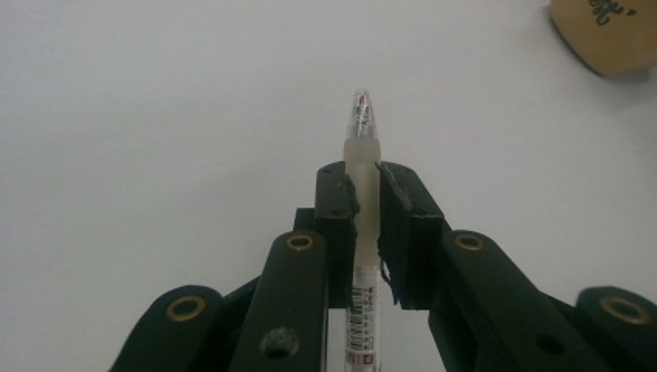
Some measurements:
depth at the surface at <161, 70>: 18.4 cm
depth at the surface at <530, 155>: 19.1 cm
depth at the surface at <426, 179>: 17.5 cm
depth at the surface at <257, 31>: 20.6 cm
depth at the pen at <361, 166>: 10.1 cm
